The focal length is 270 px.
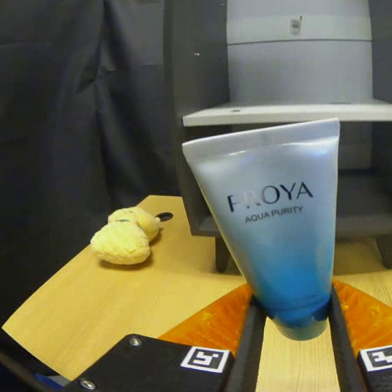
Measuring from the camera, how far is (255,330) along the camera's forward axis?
3.97 inches

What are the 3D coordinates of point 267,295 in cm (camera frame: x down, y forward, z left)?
(5.1, 11.0, -2.7)

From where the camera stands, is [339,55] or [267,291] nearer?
[267,291]

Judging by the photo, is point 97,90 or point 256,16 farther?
point 97,90

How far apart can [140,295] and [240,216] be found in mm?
455

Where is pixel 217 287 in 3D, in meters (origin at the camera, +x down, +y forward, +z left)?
(0.184, 0.464, -0.027)

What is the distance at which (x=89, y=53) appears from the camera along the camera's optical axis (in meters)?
0.89

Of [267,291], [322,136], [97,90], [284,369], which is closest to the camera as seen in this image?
[322,136]

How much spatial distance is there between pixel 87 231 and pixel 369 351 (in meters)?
1.05

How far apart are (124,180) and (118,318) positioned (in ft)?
2.21

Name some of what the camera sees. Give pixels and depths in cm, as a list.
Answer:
- tube [277, 214]: 8.6 cm
- opened cabinet [193, 64]: 40.9 cm
- wooden counter [111, 296]: 48.2 cm

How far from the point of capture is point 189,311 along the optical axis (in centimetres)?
41.9

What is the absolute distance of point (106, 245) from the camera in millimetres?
542

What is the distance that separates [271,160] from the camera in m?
0.08

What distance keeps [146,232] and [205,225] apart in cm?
20.9

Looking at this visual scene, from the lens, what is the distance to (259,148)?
8.0 cm

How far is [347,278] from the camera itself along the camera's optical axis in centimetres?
40.0

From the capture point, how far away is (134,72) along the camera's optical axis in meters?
0.88
